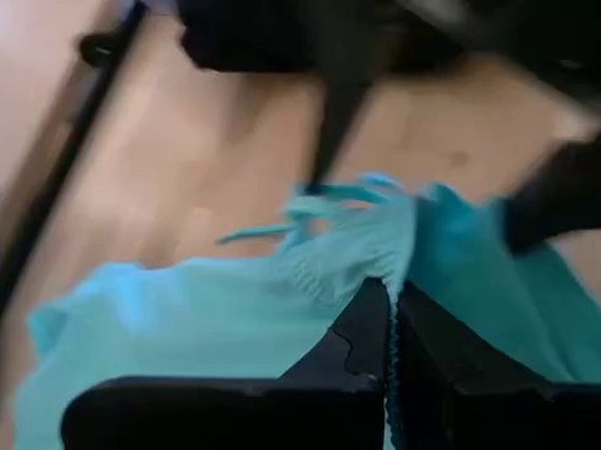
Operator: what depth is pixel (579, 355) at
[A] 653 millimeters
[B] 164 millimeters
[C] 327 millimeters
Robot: B
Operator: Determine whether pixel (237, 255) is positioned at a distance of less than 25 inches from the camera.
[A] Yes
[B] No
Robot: A
